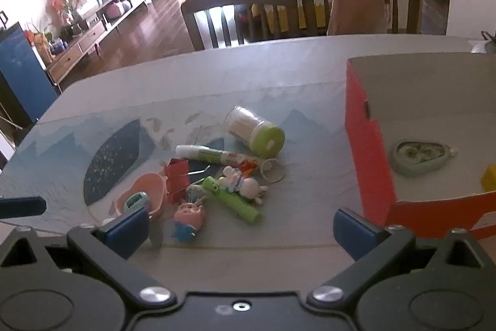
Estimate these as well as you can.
> Which is further off, the patterned mat at (64,148) or the green lid at (269,139)?
The patterned mat.
> To grasp the green lid at (269,139), what opening width is needed?
About 41 millimetres.
> Estimate depth: the grey-green case at (420,157).
About 302 millimetres.
> Which sits closer to the camera, the white-and-green tube at (209,155) or the green marker at (232,199), in this frame?
The green marker.
> Which would the camera see as farther away: the pink dish at (146,188) or the pig toy at (187,215)?
The pink dish.
> Please tell me the depth of the red clip at (177,178) as seen from the camera.
About 335 millimetres.
